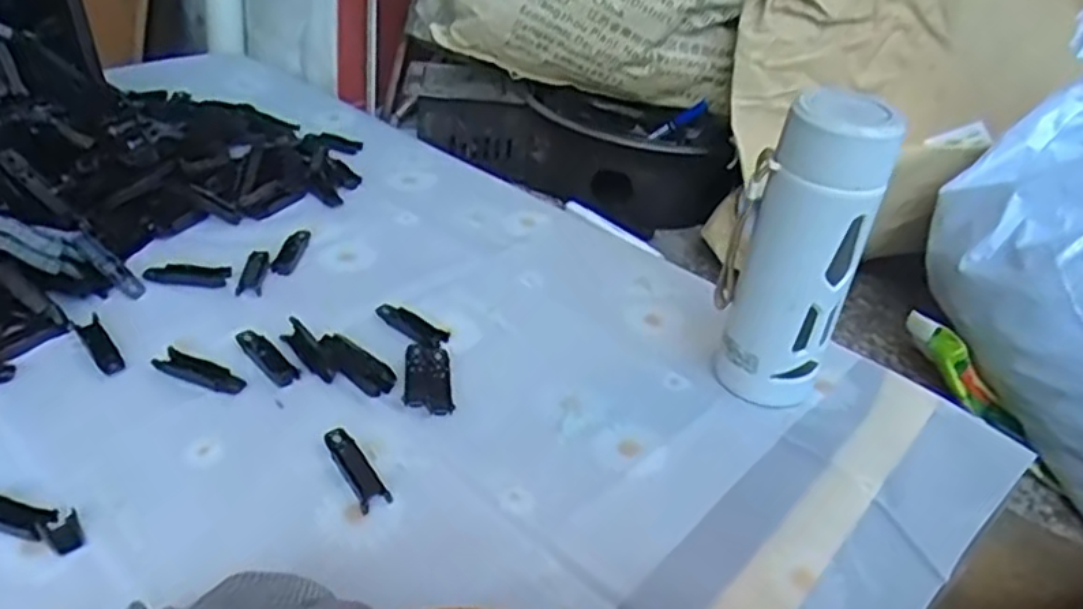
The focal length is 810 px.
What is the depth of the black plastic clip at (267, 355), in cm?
55.7
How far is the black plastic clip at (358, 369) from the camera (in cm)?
55.9
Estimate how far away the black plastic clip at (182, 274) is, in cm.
62.8
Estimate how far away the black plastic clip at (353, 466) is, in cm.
49.2
